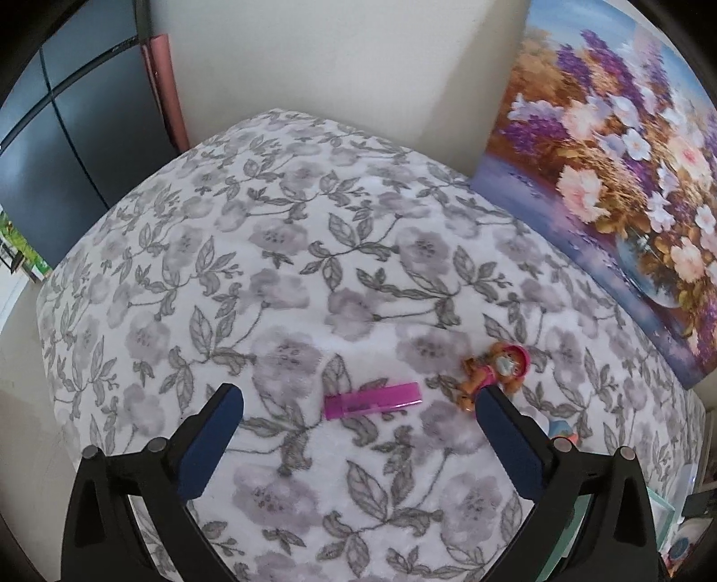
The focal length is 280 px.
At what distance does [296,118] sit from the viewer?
47.8 cm

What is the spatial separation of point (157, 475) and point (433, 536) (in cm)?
22.2

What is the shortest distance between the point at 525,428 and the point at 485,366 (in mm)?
159

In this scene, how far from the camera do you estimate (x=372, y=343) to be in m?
0.245

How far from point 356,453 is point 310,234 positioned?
23.8 cm

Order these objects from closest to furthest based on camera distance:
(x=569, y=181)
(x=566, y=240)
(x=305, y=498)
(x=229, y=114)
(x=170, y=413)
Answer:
(x=305, y=498), (x=170, y=413), (x=569, y=181), (x=566, y=240), (x=229, y=114)

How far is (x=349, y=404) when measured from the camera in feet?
0.701

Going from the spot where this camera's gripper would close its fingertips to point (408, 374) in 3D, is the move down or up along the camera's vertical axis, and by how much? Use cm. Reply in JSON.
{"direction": "down", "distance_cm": 2.4}

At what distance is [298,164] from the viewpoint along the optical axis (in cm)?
38.3

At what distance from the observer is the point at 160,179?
0.382 m

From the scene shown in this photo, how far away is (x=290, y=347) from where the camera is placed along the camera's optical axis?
0.244 meters

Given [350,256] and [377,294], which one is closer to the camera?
[377,294]

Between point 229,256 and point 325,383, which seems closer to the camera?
point 325,383

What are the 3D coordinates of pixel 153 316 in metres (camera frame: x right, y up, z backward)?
(-0.233, -0.010, -0.252)

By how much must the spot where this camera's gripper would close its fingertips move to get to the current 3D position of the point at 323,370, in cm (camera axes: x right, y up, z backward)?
(-2.9, -2.0, -10.5)

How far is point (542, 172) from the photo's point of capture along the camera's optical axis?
0.278 m

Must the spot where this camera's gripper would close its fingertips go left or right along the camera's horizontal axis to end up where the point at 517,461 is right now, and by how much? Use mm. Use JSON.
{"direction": "right", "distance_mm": 53}

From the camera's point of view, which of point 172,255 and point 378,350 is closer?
point 378,350

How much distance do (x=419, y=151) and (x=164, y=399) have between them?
0.544 metres

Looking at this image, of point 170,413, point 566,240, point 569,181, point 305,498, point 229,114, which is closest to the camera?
point 305,498

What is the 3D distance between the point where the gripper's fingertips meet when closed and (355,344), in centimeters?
11.4

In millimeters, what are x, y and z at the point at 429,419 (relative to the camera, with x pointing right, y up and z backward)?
(62, -96, -217)

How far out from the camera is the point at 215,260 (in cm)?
29.0

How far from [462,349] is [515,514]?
0.177 meters

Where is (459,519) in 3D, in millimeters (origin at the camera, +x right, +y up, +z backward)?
(87, -182, -172)

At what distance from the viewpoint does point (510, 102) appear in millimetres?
243

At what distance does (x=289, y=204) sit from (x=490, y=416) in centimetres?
33.2
